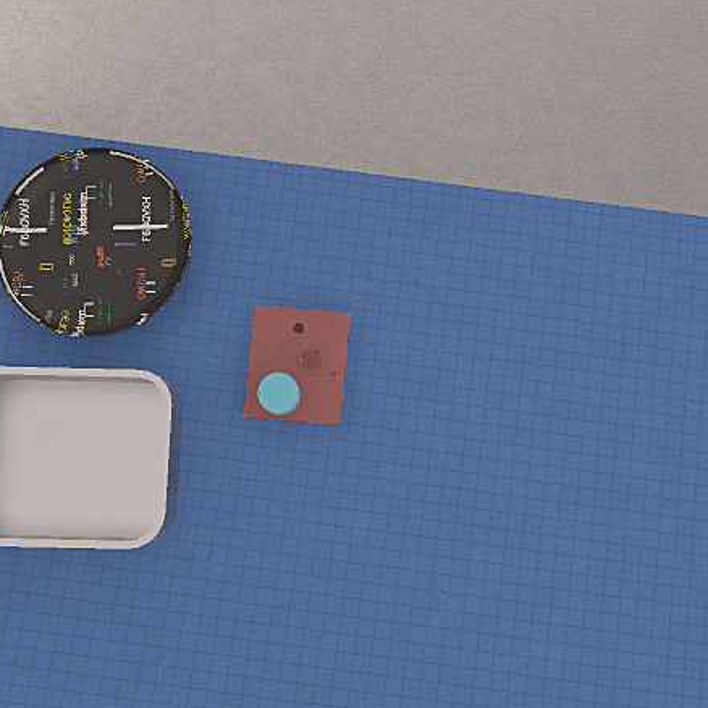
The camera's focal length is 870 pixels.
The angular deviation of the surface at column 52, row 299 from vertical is 89 degrees.
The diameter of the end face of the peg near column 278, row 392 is 0.05 m.
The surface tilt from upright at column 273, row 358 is 90 degrees.
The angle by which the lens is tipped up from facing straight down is 9 degrees.
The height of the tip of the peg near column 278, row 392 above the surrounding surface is 0.03 m.
